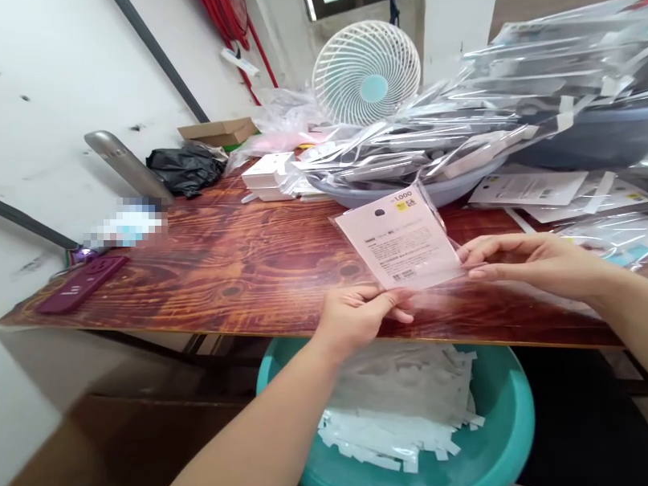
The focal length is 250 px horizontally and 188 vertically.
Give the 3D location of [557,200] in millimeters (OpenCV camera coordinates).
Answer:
(327, -79, 338)

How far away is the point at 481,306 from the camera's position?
28.3cm

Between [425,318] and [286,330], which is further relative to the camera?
[286,330]

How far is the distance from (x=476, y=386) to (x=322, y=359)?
241mm

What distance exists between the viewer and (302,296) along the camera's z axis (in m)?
0.358

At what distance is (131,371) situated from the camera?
69.7cm

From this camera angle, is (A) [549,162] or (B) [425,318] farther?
(A) [549,162]

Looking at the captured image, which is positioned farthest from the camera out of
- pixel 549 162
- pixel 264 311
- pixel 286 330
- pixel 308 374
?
pixel 549 162

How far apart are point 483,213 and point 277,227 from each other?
1.265 ft

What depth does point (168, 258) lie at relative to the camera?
0.532 meters

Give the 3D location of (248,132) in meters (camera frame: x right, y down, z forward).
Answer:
(-0.254, -0.497, 0.895)

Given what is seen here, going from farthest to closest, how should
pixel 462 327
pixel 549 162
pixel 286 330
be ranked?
pixel 549 162 → pixel 286 330 → pixel 462 327

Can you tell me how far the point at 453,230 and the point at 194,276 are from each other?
45.6 centimetres

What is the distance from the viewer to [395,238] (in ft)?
0.812

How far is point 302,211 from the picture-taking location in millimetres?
565

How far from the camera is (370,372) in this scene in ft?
1.182

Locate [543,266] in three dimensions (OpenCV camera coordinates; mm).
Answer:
(194, 28, 210)

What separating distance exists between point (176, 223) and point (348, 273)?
1.704 feet

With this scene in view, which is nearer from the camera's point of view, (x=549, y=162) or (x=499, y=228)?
(x=499, y=228)

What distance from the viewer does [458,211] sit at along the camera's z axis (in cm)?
43.0

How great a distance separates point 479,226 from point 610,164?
227 millimetres

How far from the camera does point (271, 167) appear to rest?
0.604 metres

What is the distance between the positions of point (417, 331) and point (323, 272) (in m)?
0.172
